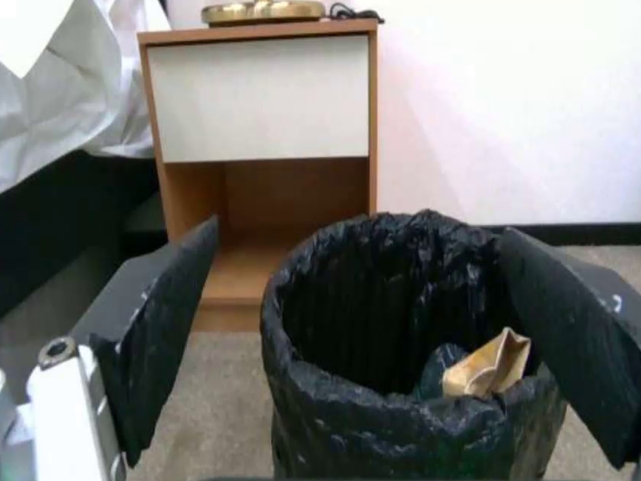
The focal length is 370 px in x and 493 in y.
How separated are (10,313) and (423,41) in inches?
34.81

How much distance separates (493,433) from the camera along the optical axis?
0.230m

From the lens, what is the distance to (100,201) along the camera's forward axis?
64.2 cm

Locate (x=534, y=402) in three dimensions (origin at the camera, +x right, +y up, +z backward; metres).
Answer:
(0.144, -0.081, -0.242)

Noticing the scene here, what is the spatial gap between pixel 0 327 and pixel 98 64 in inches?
11.29

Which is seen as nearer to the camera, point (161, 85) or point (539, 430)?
point (539, 430)

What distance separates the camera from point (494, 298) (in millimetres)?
388

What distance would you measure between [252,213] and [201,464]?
578 mm

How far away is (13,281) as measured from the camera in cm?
47.4

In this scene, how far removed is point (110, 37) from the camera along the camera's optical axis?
45.8 cm

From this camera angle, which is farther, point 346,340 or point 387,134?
point 387,134

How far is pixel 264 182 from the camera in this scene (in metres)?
1.000

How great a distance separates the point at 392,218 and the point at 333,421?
0.785 feet

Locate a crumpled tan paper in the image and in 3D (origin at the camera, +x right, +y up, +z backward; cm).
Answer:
(490, 365), at (15.6, -8.6, -33.2)

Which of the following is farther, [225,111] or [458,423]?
[225,111]

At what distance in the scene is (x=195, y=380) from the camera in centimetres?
66.6

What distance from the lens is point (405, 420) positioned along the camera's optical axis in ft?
0.765

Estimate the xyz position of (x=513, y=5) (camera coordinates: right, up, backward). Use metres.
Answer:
(0.448, 0.410, -0.836)
